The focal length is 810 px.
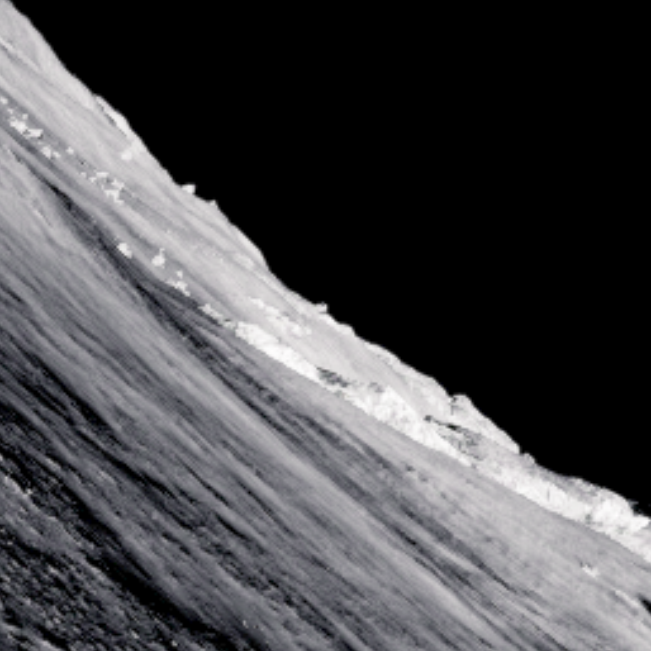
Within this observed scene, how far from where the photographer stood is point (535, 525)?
3732 cm

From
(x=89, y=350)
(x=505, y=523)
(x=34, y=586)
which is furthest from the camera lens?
(x=505, y=523)

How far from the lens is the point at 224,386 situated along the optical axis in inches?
783

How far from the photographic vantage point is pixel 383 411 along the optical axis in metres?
38.3

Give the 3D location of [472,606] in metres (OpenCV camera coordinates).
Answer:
(3.52, 6.85, 18.92)

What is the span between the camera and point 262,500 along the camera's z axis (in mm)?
12394

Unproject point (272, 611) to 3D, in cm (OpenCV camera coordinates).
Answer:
(-53, 287, 771)

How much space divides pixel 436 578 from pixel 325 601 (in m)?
9.55

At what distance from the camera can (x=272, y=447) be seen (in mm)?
17634

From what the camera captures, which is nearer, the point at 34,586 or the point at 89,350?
the point at 34,586

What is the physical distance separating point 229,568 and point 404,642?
4.56 m

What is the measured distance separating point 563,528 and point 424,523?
694 inches

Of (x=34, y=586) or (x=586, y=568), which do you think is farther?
(x=586, y=568)

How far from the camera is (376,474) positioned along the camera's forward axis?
2709 centimetres

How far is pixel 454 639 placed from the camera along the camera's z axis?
46.2 feet

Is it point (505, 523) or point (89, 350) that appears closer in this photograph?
point (89, 350)

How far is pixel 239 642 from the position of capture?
6123 mm

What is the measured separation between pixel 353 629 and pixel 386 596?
3.47m

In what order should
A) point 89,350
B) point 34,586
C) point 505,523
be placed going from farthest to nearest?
point 505,523
point 89,350
point 34,586

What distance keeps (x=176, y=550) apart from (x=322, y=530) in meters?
7.24

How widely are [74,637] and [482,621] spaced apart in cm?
1595

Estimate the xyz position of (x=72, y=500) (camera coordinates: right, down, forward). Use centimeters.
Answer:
(-187, 130, 573)

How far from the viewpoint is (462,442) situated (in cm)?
4437
